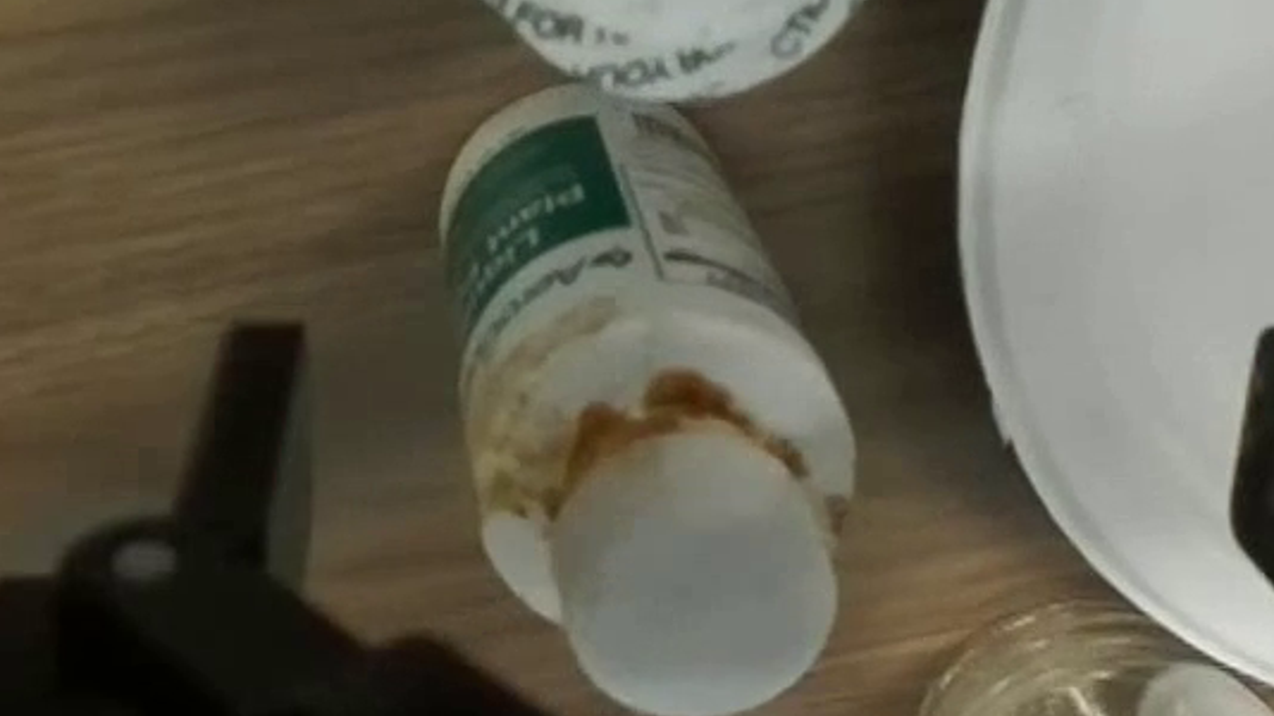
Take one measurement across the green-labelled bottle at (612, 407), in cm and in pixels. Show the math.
Actual span ≈ 3.9 cm
Edges: (464, 434), (826, 370)
Span in pixels = √((826 - 464)² + (434 - 370)²) = 368 px
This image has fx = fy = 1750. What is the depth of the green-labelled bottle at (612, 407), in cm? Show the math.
Distance = focal length · actual span / span in pixels = 1750 · 3.9 / 368 = 18.5 cm
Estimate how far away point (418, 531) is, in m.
0.276
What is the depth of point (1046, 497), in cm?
25.4
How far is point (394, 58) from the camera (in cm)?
24.7
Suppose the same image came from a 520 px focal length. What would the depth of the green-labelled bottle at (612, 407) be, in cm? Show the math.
Distance = focal length · actual span / span in pixels = 520 · 3.9 / 368 = 5.5 cm
